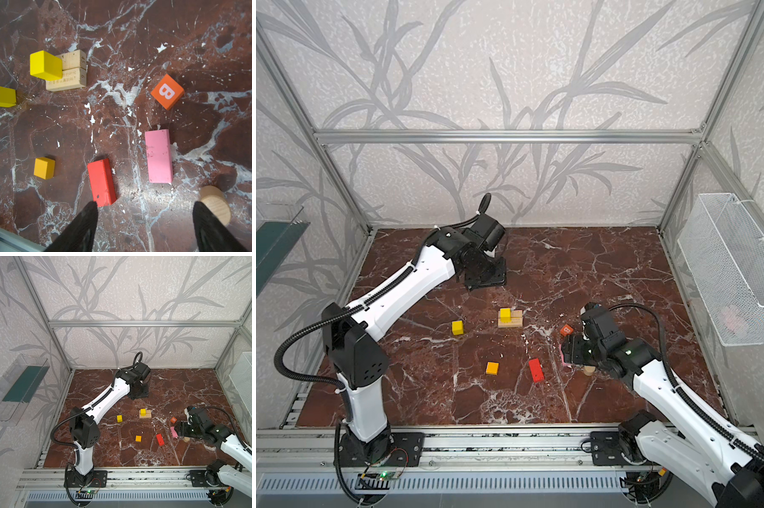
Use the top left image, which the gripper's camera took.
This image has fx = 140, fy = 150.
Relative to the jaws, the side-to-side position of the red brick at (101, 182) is 5.8 cm to the left.
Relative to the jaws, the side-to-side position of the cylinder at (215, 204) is 7.2 cm to the right.
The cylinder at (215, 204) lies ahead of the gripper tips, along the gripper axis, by 3.0 cm.
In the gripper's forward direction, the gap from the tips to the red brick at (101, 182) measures 8.8 cm.
